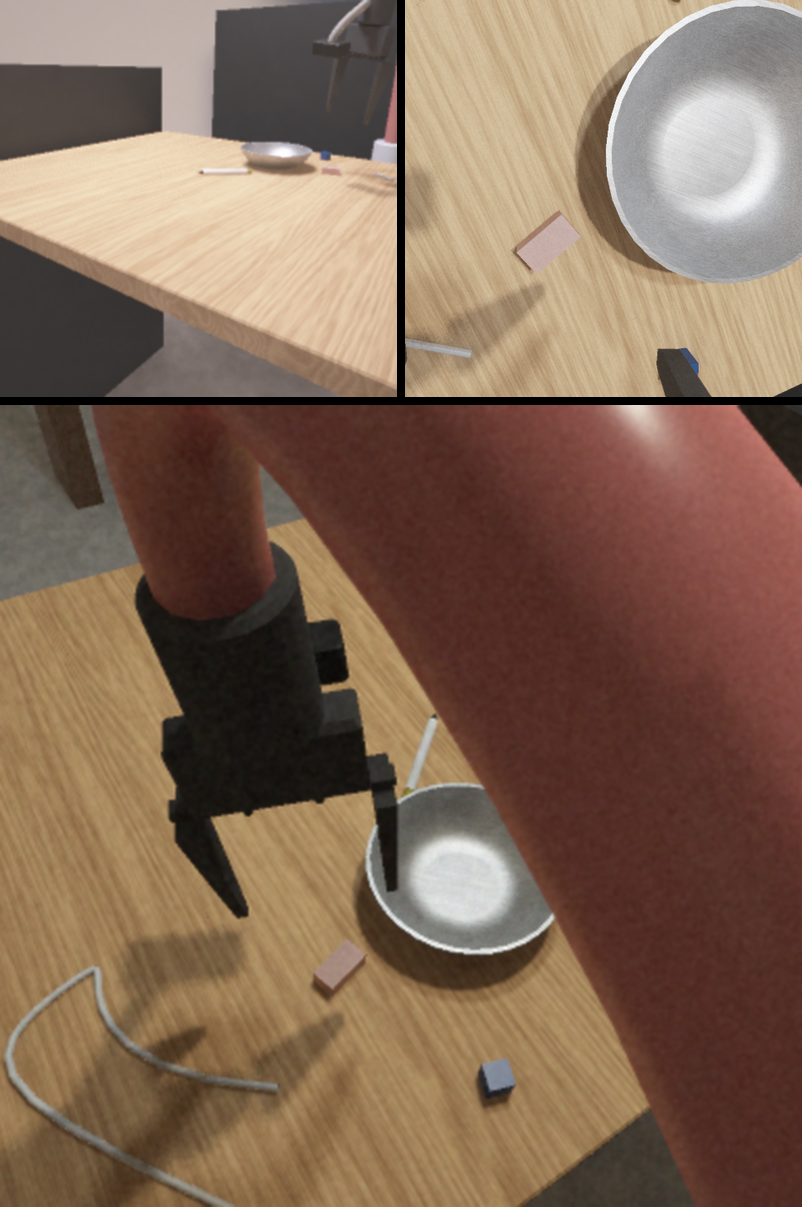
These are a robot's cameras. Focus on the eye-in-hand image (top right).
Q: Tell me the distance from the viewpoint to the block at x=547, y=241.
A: 22 cm from the camera.
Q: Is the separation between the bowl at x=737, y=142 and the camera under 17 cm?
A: no
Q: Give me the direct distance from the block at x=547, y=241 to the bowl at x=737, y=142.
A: Around 14 cm.
